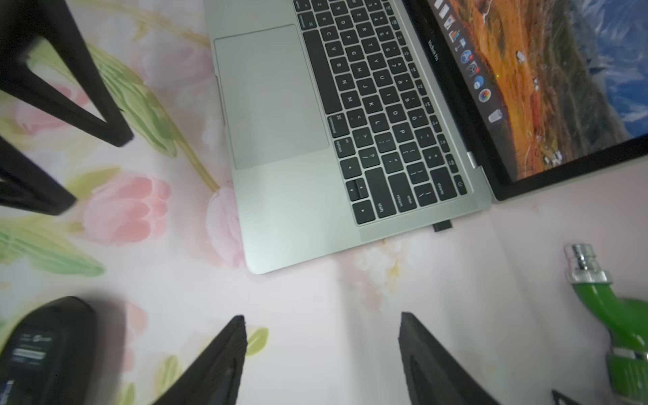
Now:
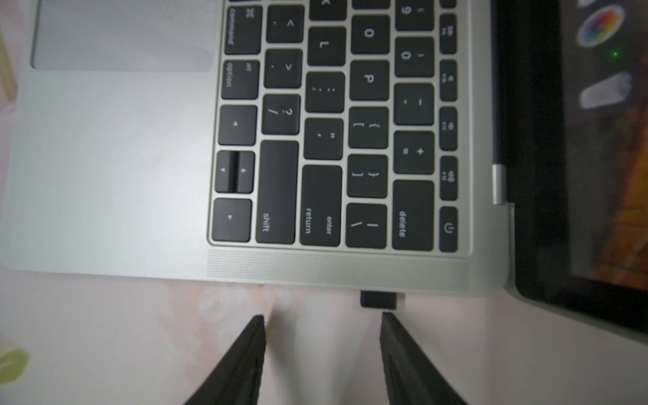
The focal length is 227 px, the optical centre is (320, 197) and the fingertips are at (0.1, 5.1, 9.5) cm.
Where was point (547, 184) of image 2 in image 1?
[491, 153]
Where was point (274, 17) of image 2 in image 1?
[350, 116]
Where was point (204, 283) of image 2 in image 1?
[355, 250]
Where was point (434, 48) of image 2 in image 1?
[425, 112]
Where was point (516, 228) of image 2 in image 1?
[486, 175]
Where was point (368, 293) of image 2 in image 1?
[436, 224]
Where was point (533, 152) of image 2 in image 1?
[480, 142]
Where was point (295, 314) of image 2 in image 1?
[405, 251]
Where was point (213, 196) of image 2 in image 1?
[351, 203]
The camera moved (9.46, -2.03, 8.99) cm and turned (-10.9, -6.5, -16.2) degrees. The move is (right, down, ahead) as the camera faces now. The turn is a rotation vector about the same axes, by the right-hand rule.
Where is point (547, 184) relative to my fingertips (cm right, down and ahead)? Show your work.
In image 1: (491, 153)
Lens distortion: small, but non-square pixels can throw off triangulation
Estimated depth ~ 7.8 cm
Right of the camera = (x - centre x) * depth / focal length = (547 - 320) * 7.8 / 227 = 7.8 cm
Down from the camera = (y - centre y) * depth / focal length = (184 - 197) * 7.8 / 227 = -0.4 cm
From the fingertips = (right, down, depth) - fingertips = (7.8, -0.4, 7.8) - (0.1, 5.1, 9.5) = (7.7, -5.5, -1.7) cm
If I closed now, would that point be between the fingertips? no
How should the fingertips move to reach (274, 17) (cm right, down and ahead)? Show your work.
In image 1: (350, 116)
Lens distortion: small
Corrected for the turn = (350, 116) rotated by (10.9, 6.5, 16.2) degrees = (411, 78)
Parallax in x = 411 - 274 = 137 px
Pixels from centre = 411 - 320 = 91 px
Depth = (focal length * move right - pixels from centre * move ahead) / parallax = (227 * 9.46 - 91 * 8.99) / 137 = (2147.42 - 818.09) / 137 = 1329.33 / 137 = 9.7 cm
Right of the camera ~ -2.0 cm
Down from the camera ~ -7.2 cm
From the fingertips = (right, down, depth) - fingertips = (-2.0, -7.2, 9.7) - (0.1, 5.1, 9.5) = (-2.1, -12.3, 0.2) cm
If I closed now, would that point be between the fingertips? no
